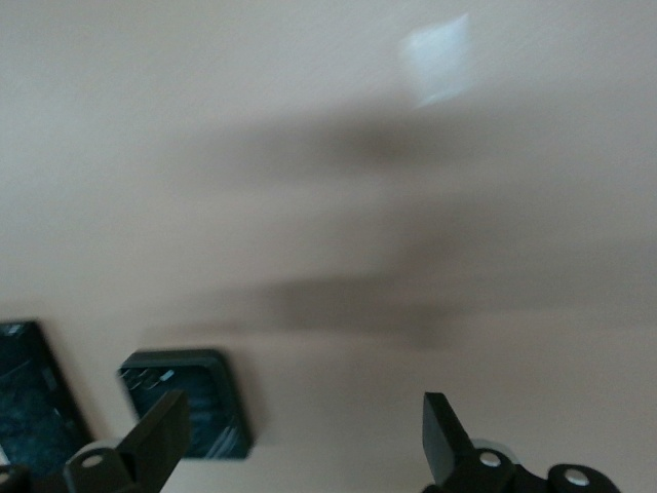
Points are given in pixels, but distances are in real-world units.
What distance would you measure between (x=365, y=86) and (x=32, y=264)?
23.3 cm

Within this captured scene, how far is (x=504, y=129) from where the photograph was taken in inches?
7.14

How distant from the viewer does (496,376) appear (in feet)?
0.763

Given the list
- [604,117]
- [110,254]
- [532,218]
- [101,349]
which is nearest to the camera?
[604,117]

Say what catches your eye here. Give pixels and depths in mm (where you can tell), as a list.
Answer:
- longer black slab (31,382): 275 mm
- lilac phone (33,406): 284 mm
- small black phone (193,400)

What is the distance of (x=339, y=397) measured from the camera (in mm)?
256

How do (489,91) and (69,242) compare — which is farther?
(69,242)

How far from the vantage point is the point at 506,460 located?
10.3 centimetres

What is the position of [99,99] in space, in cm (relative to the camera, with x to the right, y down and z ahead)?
(-12.0, -7.8, 20.3)

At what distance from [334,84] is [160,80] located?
0.284ft

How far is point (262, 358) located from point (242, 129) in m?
0.140

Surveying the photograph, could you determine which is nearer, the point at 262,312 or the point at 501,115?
the point at 501,115

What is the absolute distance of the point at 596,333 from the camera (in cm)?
21.3

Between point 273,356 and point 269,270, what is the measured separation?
2.37 inches

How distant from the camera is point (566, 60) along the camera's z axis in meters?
0.167

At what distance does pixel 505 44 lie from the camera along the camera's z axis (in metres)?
0.168

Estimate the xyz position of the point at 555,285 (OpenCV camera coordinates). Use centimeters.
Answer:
(11.7, 1.8, 20.6)

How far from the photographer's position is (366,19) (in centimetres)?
17.2
